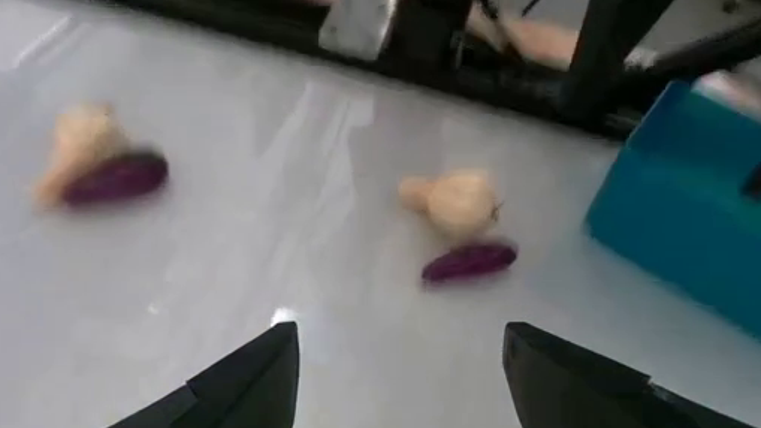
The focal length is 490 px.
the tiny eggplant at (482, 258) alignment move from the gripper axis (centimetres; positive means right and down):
+6, +3
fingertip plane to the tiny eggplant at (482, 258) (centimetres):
17
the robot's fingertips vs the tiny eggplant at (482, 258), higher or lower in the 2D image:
lower
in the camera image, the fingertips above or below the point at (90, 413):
above
